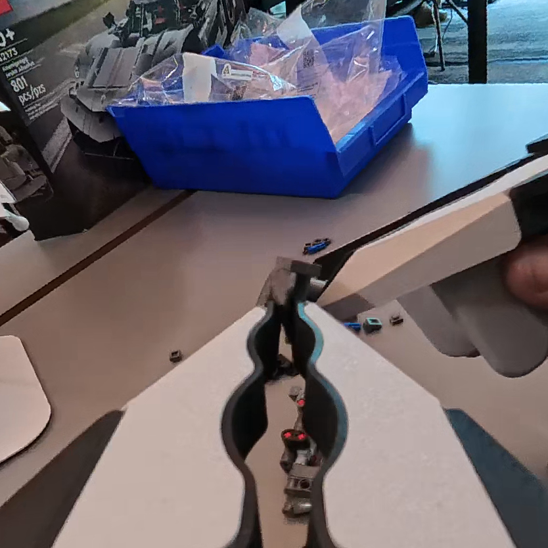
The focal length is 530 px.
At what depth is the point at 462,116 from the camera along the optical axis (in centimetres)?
62.5

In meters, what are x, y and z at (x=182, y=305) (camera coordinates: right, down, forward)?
(-0.077, 0.031, 0.457)

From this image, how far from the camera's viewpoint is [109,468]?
0.261 feet

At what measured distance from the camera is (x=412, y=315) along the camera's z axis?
20.7cm

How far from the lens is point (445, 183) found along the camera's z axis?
511 mm

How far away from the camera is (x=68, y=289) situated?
53.6 centimetres

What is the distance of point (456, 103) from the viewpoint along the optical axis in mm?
661

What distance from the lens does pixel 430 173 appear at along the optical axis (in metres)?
0.532

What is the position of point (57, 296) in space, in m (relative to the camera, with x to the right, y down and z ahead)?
(-0.212, 0.027, 0.530)

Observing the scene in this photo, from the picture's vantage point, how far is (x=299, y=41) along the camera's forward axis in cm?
66.1

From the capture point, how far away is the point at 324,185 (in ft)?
1.756
